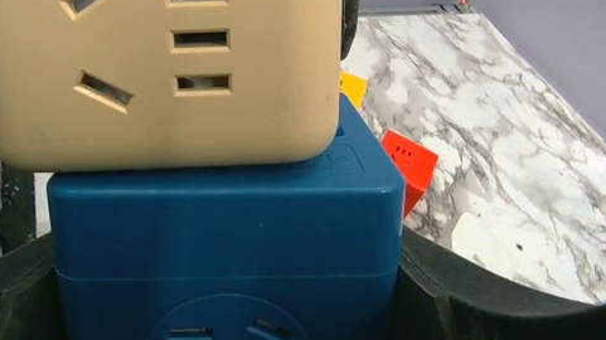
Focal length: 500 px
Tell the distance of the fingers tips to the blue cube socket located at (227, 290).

68mm

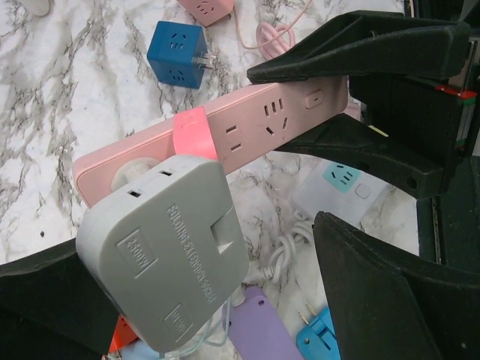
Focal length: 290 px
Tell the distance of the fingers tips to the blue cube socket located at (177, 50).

293mm

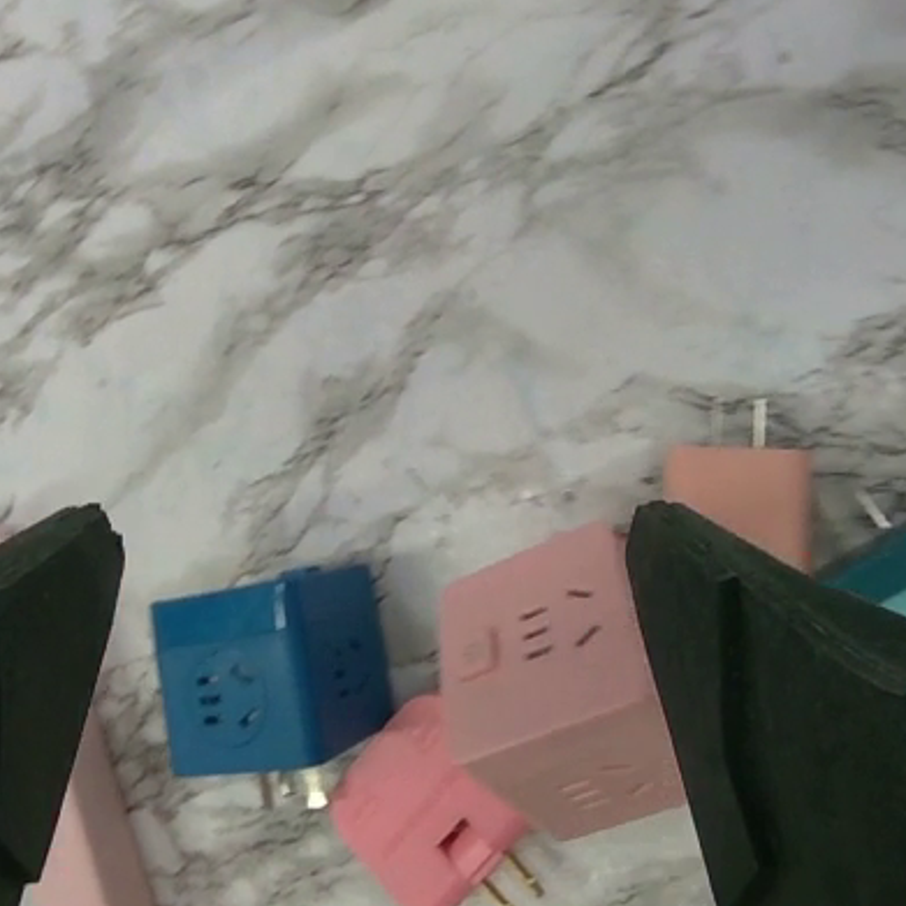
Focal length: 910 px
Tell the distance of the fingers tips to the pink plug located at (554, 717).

107mm

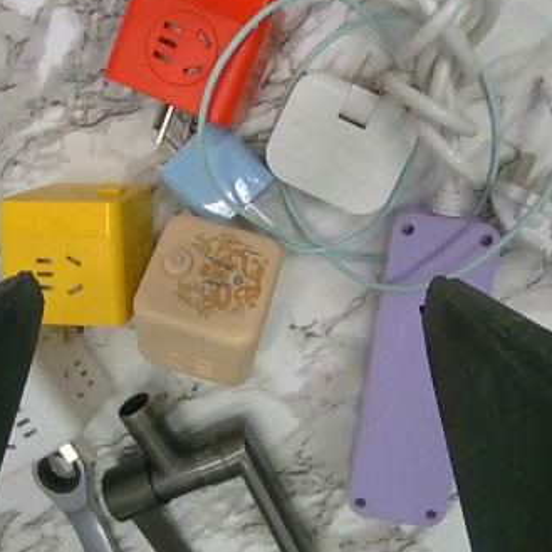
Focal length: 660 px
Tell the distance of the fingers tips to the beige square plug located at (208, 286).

141mm

